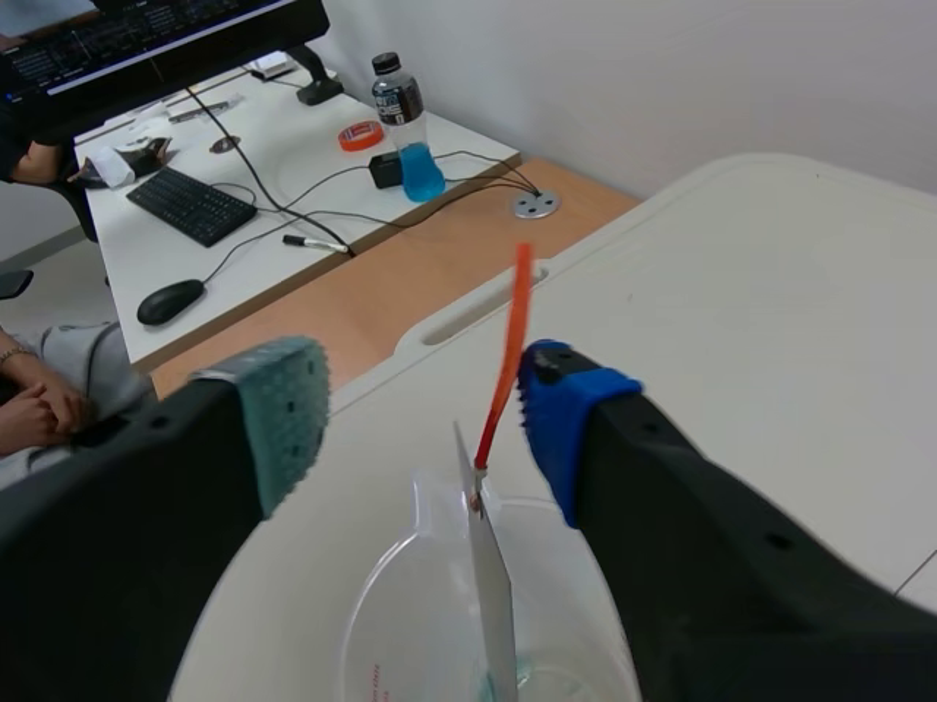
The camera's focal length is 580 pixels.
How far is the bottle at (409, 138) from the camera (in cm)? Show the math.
Actual span ≈ 22.2 cm
Endpoints: (385, 54), (427, 199)
Apparent span = sqrt((427 - 385)^2 + (199 - 54)^2) = 151 px
Distance = focal length * actual span / apparent span = 580 * 22.2 / 151 = 85.3 cm
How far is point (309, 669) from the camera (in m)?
0.26
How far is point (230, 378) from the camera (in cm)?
8.4
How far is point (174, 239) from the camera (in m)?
1.04
